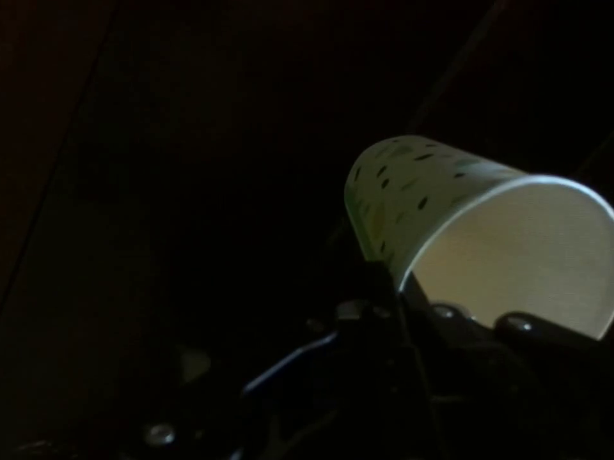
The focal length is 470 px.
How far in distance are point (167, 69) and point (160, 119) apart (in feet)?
0.11

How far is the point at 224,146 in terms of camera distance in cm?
33.9

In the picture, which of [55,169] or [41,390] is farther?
[41,390]

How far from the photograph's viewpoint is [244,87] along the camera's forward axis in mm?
319

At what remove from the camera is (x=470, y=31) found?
1.142 ft

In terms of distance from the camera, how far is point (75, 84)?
285mm

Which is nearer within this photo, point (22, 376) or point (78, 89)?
point (78, 89)

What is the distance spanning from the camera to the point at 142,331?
417mm

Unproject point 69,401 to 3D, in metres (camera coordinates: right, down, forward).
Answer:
(-0.223, 0.162, 0.441)

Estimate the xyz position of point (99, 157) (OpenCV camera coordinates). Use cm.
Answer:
(-13.9, -4.9, 31.5)

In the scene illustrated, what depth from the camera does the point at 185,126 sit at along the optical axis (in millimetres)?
321

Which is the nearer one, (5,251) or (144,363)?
(5,251)

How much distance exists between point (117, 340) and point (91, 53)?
24.8cm

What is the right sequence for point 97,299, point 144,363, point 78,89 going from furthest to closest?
1. point 144,363
2. point 97,299
3. point 78,89

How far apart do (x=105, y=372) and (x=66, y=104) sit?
0.840ft

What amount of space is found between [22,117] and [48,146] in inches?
0.88

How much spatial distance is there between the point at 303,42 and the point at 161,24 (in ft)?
0.30

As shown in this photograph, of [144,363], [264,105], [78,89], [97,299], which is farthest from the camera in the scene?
[144,363]

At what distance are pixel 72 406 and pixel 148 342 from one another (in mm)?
103

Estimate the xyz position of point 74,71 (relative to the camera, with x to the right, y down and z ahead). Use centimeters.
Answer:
(-13.9, -9.5, 28.1)

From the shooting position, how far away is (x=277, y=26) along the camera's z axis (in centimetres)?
30.3

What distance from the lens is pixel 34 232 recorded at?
33.2cm

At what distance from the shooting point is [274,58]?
31.4cm
